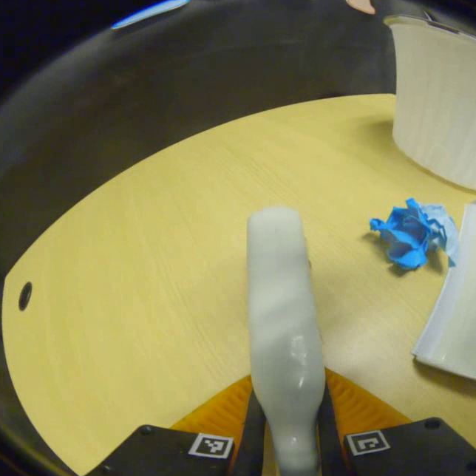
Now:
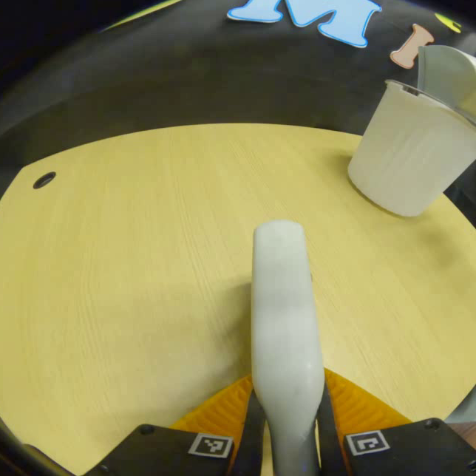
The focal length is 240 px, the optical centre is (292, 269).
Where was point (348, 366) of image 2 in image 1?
hidden
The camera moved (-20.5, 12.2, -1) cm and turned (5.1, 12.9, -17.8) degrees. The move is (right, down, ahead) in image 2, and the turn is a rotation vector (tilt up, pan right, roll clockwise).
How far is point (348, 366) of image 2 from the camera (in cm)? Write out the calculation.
In image 1: hidden, so can't triangulate
Estimated depth ≈ 23.8 cm
